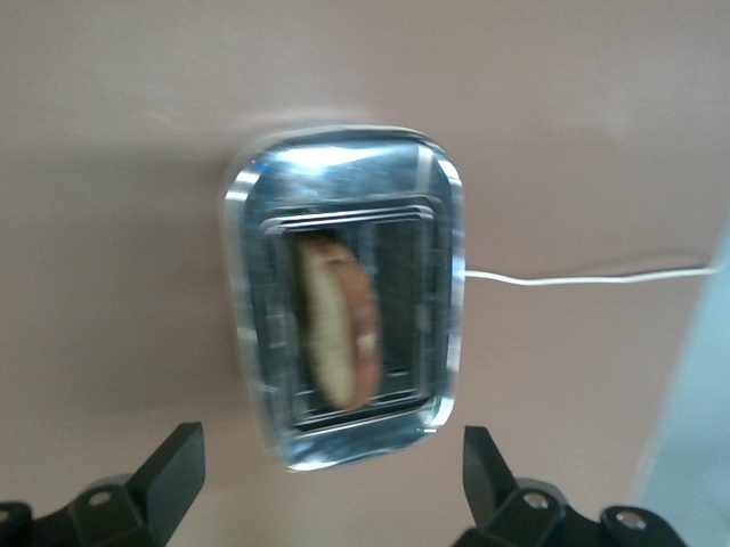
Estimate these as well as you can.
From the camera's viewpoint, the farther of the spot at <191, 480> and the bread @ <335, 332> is the bread @ <335, 332>.
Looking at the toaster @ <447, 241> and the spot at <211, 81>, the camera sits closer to the toaster @ <447, 241>.
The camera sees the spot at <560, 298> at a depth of fifty-nine centimetres.
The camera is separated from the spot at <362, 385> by twenty-seven centimetres.
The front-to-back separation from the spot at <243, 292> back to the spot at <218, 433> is twenty-three centimetres.
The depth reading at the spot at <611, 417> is seventy centimetres.
